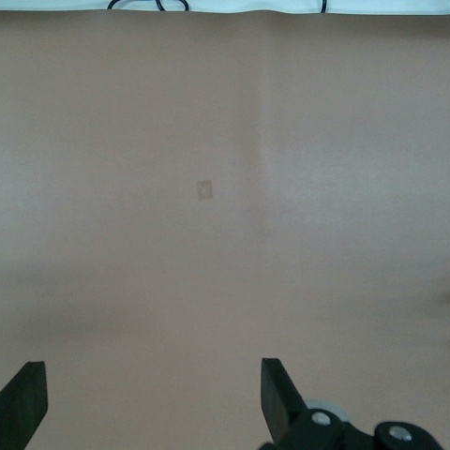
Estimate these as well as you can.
Q: I want to touch the brown table cover near (x=203, y=189). How should I move, in my own frame, in inches?
A: Right by 2.0 inches, then up by 3.5 inches, then forward by 16.8 inches
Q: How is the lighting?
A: The lighting is soft and rather dim, with a faint sheen on the surface.
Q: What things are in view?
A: A plain brownish surface with a small faint square mark, black gripper fingers with silver screws, and dark cords against a pale strip.
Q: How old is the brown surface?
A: Can't tell from the photo.
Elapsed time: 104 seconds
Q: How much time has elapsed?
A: 104 seconds have elapsed.
